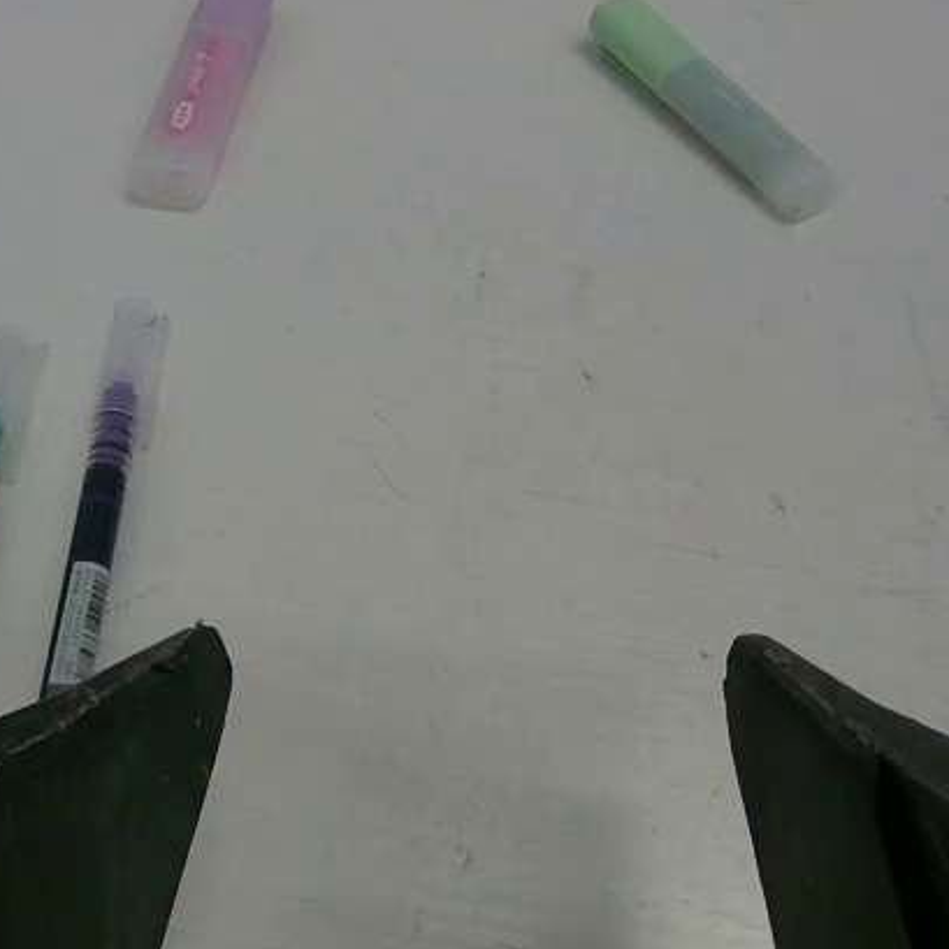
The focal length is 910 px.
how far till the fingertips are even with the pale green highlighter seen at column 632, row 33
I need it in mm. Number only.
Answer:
277
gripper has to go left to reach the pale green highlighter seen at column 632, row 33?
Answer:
Nope
